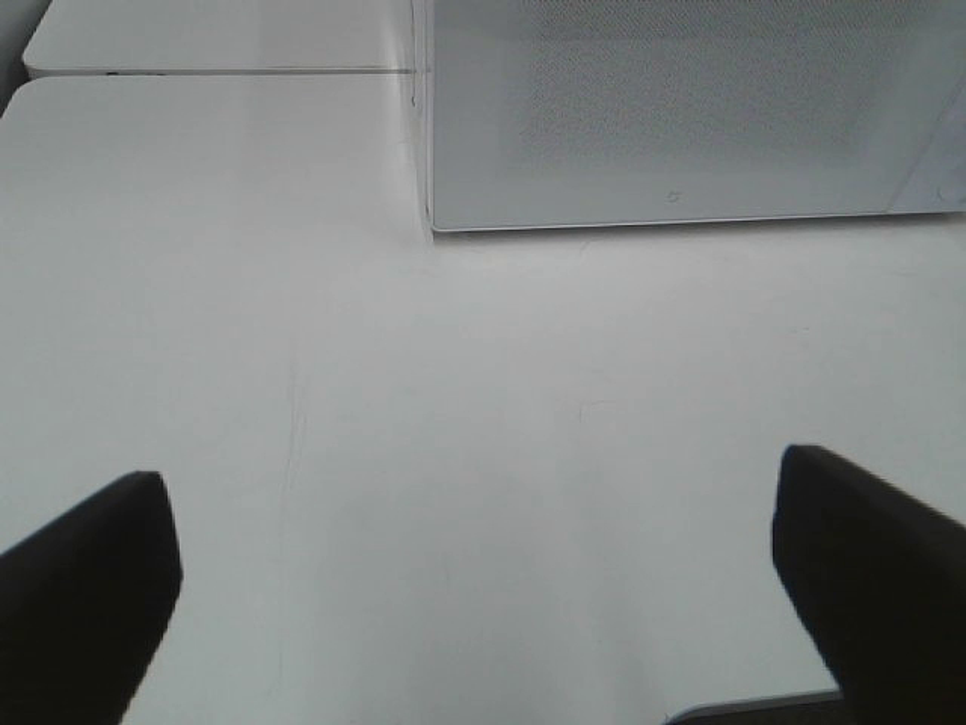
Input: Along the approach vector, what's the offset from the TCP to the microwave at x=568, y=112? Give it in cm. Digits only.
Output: 38.5
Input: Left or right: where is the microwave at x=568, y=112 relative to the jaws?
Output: right
